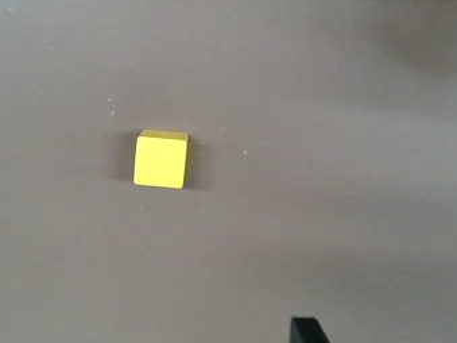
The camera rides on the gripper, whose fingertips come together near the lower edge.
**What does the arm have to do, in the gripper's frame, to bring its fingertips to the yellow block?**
0.1 cm to the right, then 0.7 cm up, then 36.1 cm forward

